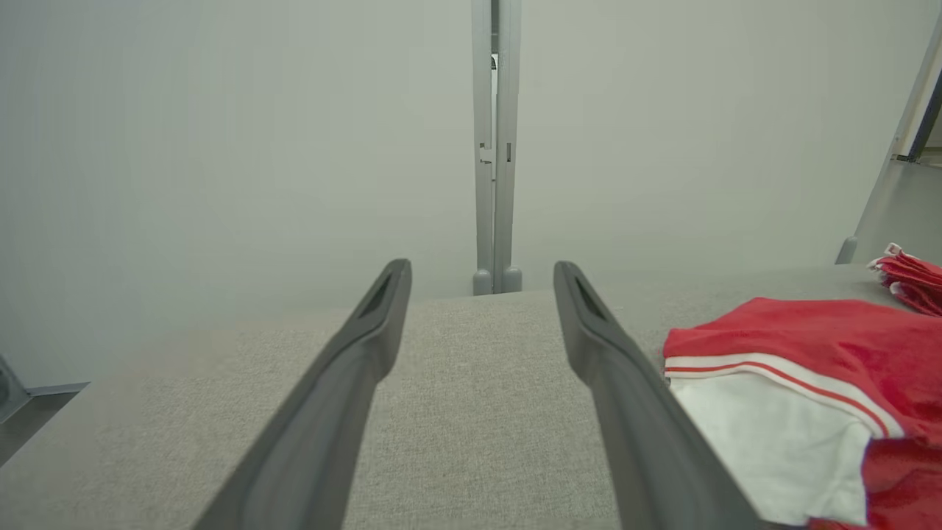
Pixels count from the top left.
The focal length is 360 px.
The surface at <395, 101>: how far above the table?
211 mm

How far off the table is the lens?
221 mm

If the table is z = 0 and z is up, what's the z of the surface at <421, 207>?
22 mm

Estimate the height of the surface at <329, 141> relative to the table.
155 mm

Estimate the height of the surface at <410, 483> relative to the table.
0 mm

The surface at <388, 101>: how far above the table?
212 mm

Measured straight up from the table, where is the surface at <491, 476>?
0 mm

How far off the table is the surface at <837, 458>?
63 mm

